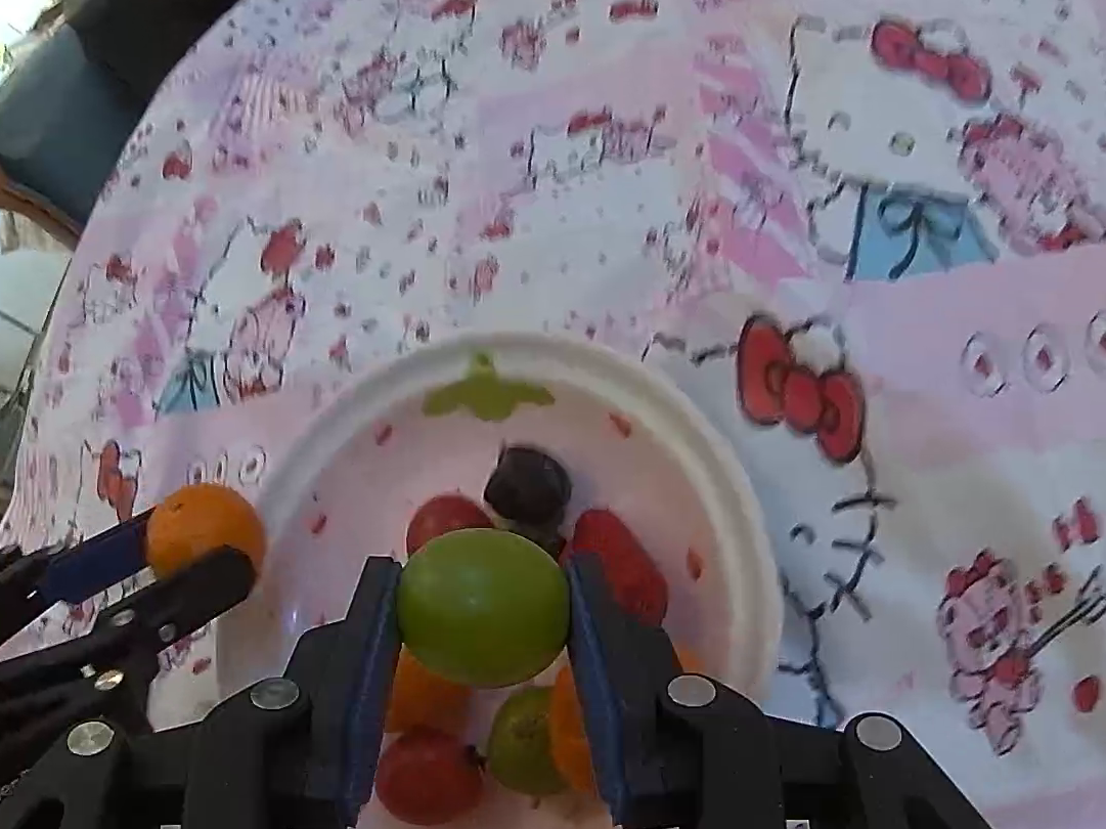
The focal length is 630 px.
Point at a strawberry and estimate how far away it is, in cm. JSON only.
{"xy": [636, 581], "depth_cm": 16.0}
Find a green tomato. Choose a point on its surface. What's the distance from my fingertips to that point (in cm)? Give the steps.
Where the fingertips would meet: at (488, 588), depth ≈ 12.9 cm
Green tomato: at (483, 609), depth ≈ 10.4 cm
Ahead = object depth - fingertip depth = 10.4 - 12.9 = -2.5 cm
Right of the fingertips ≈ -0.1 cm
Down from the fingertips ≈ -0.3 cm
Distance = √(ahead² + right² + down²) = √((-2.5)² + (-0.1)² + (-0.3)²) = 2.5 cm
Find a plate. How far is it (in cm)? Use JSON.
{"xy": [426, 424], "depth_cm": 23.6}
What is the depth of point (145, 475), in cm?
29.5
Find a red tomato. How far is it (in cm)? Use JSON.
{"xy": [432, 780], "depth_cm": 16.7}
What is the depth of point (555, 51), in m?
0.29
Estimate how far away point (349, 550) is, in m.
0.24
